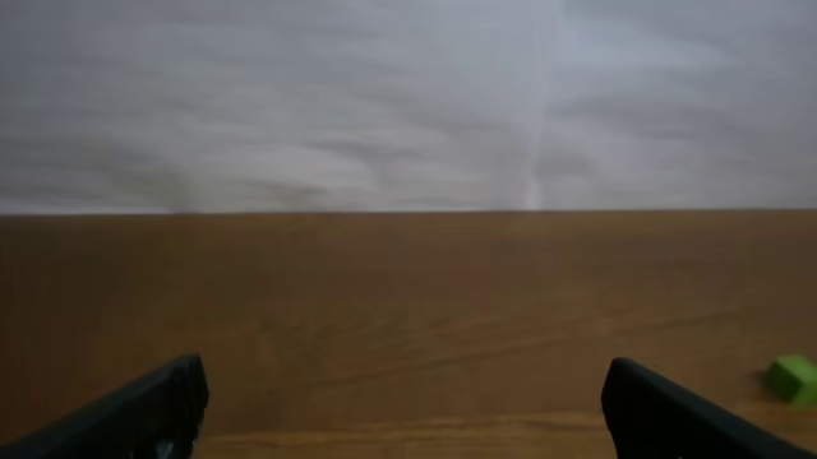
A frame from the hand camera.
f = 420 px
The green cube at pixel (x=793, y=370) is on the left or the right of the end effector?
right
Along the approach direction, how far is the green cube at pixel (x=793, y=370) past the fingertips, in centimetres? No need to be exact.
20 cm
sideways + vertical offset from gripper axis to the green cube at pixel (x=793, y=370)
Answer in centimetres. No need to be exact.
right 31 cm, down 18 cm
